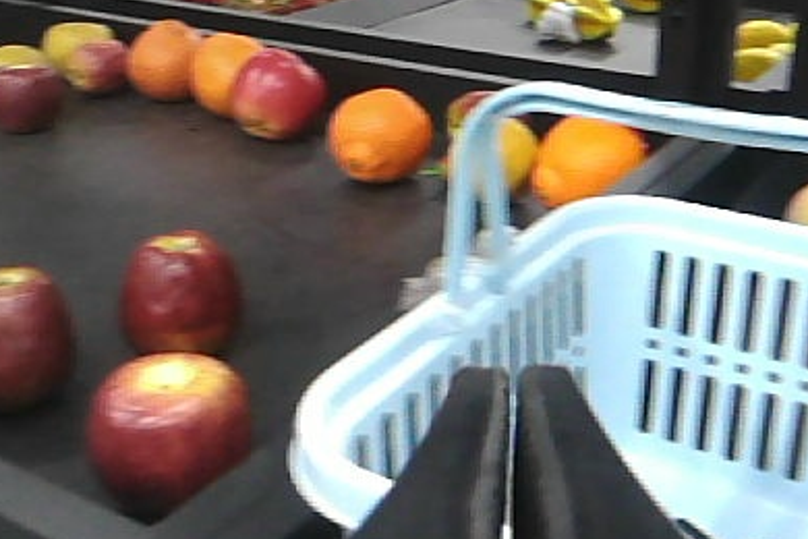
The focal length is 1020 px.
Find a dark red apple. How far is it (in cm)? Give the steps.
Position in the image: (25, 94)
Edge pixels: (25, 65), (25, 131)
Size in pixels = 131 - 65 = 66 px
True size: about 7.0 cm
Depth = focal length * true size / size in pixels = 1020 * 7.0 / 66 = 108.2 cm
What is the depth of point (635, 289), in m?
0.546
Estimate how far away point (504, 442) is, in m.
0.097
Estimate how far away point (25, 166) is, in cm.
100.6
